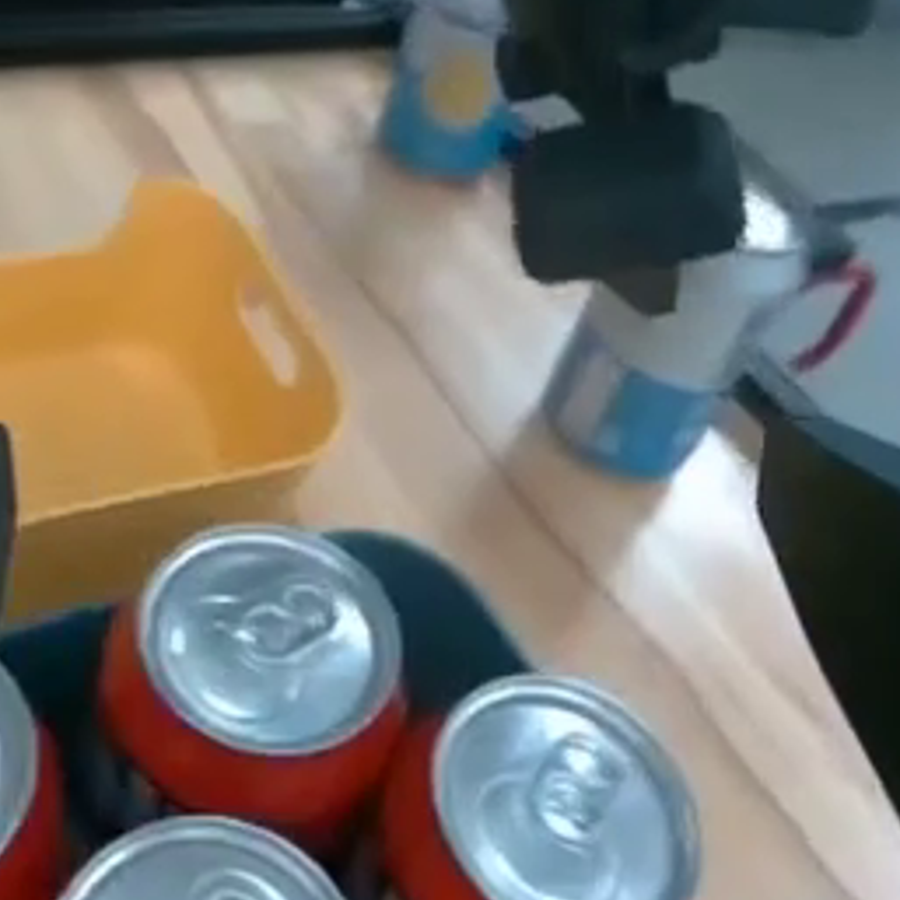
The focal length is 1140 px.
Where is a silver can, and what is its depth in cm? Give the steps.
Pixel: (201, 870)
Edges: (82, 870), (320, 870)
Size in the image = 320 - 82 = 238 px
Actual size ~ 4.0 cm
Depth = focal length * actual size / size in the image = 1140 * 4.0 / 238 = 19.2 cm
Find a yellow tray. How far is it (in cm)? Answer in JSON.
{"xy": [131, 348], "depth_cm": 44.4}
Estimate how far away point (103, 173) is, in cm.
54.9
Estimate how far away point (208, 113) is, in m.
0.61
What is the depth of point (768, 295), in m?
0.41
